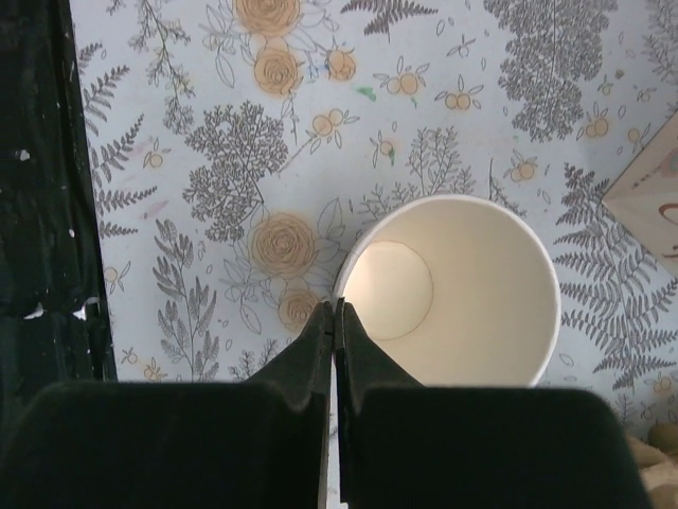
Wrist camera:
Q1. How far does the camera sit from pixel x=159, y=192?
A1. 9.8 in.

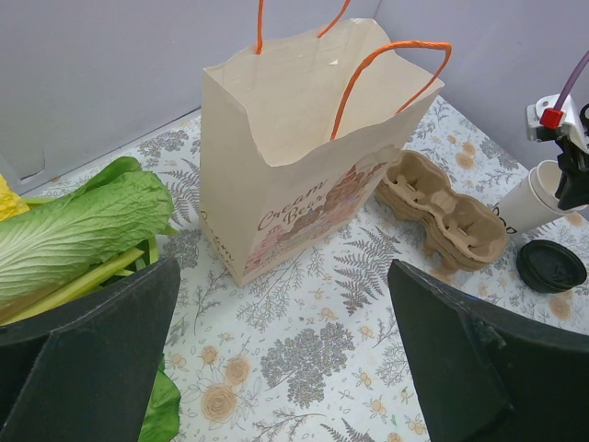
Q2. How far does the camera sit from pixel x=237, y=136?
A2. 11.4 in.

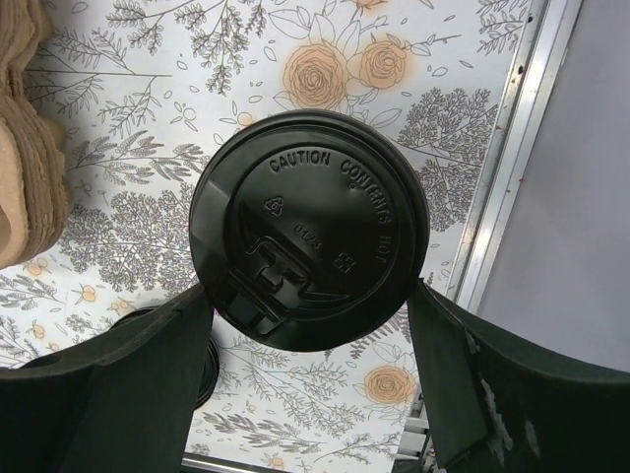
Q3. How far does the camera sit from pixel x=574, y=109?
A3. 8.4 in.

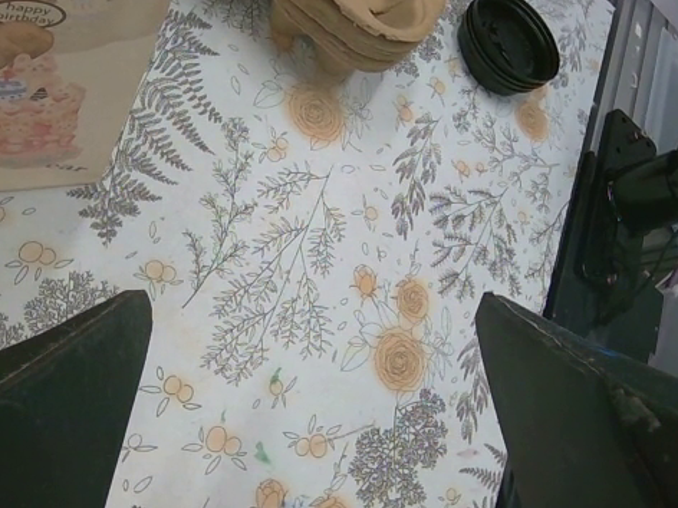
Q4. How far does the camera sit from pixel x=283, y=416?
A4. 12.5 in.

